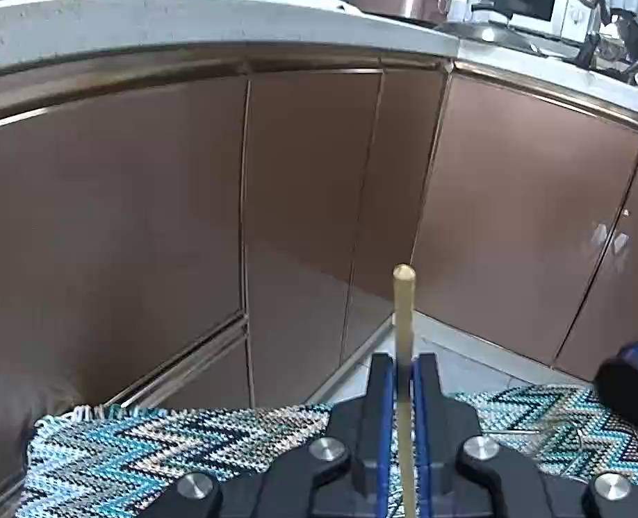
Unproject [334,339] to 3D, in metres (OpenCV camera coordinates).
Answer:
(0.030, 0.163, 0.862)

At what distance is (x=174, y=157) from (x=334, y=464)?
35.7 cm

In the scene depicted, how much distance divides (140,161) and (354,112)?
14.10 inches

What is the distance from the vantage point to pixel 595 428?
1.140 feet

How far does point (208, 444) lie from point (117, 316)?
0.151 metres

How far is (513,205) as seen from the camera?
87.2 cm

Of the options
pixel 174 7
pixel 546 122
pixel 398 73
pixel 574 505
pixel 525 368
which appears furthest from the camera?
pixel 525 368

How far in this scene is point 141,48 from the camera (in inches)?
11.61

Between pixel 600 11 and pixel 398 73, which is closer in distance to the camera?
pixel 398 73

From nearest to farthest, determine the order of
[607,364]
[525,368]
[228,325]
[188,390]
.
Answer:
[607,364], [188,390], [228,325], [525,368]

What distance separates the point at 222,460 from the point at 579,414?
35.6 centimetres

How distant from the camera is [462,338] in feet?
3.573

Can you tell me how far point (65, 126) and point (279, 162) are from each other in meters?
0.284

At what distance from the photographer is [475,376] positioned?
41.28 inches

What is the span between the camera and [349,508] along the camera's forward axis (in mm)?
69

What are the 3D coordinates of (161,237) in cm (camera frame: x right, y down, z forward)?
(-15.7, -2.0, 40.4)

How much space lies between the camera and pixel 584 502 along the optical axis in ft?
0.187

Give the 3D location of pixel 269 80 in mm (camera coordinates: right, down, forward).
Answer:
(-60, -193, 438)

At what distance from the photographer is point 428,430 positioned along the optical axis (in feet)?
0.270

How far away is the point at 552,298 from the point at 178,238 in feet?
2.766

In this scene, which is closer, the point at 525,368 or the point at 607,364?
the point at 607,364

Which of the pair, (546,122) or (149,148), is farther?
(546,122)

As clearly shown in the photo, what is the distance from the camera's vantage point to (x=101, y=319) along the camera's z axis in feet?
1.208
